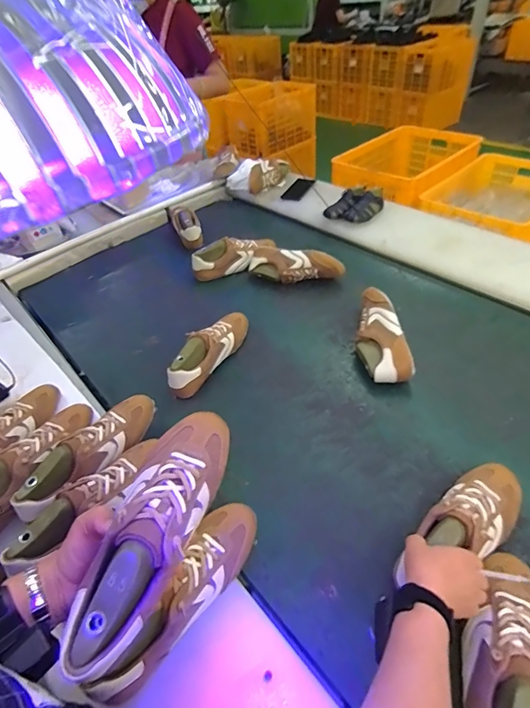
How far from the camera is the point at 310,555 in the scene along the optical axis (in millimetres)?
644

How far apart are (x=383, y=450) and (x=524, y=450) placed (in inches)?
9.89

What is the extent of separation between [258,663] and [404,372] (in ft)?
1.79

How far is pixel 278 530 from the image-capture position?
0.67 m

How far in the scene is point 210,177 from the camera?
62.94 inches

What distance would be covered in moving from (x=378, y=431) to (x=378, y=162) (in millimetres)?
1720

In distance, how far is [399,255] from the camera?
1.15m

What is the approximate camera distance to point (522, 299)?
3.266 feet

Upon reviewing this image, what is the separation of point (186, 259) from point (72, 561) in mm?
1031

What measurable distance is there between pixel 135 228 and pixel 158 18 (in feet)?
2.77

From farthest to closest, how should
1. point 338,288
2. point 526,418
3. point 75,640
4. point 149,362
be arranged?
point 338,288, point 149,362, point 526,418, point 75,640

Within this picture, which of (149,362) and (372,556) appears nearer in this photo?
(372,556)

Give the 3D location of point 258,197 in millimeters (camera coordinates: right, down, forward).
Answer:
(-26, -595, 1472)

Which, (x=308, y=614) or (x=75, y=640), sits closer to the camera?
(x=75, y=640)

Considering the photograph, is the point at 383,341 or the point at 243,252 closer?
the point at 383,341

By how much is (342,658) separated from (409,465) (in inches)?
12.07

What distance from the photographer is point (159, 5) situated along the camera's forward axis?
141.5 cm

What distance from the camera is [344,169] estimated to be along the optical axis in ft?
5.62

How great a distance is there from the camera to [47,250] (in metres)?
1.27

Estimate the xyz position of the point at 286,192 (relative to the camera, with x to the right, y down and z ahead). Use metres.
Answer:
(0.079, -0.597, 1.438)

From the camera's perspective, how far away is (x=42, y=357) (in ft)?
3.05

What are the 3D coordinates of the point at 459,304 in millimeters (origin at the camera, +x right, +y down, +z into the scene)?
(495, -132, 1029)

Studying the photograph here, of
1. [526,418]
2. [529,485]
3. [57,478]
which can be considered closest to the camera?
[57,478]
